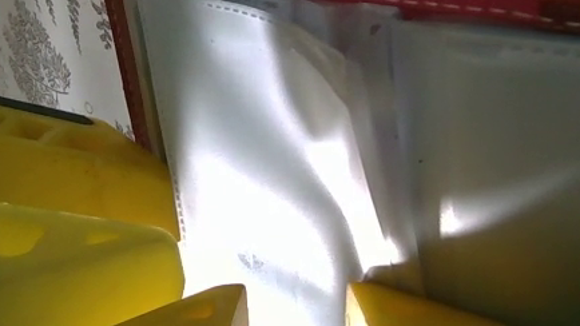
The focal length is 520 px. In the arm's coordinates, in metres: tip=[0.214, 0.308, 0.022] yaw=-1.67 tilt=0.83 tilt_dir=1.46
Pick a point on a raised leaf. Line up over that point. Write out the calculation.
Raised leaf: pixel (277, 177)
Spot straight below the gripper: (334, 283)
Offset right in the image ≈ -0.014 m
Offset up in the image ≈ 0.019 m
Image right, in the arm's axes = (cos(yaw), sin(yaw)) = (cos(-1.67), sin(-1.67)) = (-0.099, -0.995)
Image up, in the arm's axes = (-sin(yaw), cos(yaw)) = (0.995, -0.099)
Move = offset right * image right + offset up * image up = -0.014 * (-0.099, -0.995) + 0.019 * (0.995, -0.099) = (0.020, 0.012) m
New position = tip + move = (0.214, 0.308) + (0.020, 0.012) = (0.234, 0.320) m
Length of the move = sqrt(0.020^2 + 0.012^2) = 0.023 m
Already lined up (within 0.02 m)? 0.023 >= 0.02, so no
